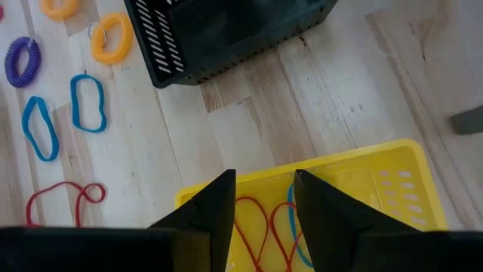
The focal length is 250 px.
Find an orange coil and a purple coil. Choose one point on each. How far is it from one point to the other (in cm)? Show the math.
Orange coil: pixel (108, 57), depth ≈ 25.5 cm
Purple coil: pixel (20, 80), depth ≈ 28.1 cm
Difference across the image ≈ 11.8 cm
Depth difference = 28.1 - 25.5 = 2.6 cm
Total distance = √(difference across the image² + depth difference²) = √(11.8² + 2.6²) = 12.1 cm
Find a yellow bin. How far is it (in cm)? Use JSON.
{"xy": [379, 173], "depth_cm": 18.1}
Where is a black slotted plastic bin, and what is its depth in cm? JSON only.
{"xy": [200, 36], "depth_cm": 23.5}
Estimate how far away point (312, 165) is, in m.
0.147
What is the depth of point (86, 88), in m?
0.266
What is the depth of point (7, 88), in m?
0.295
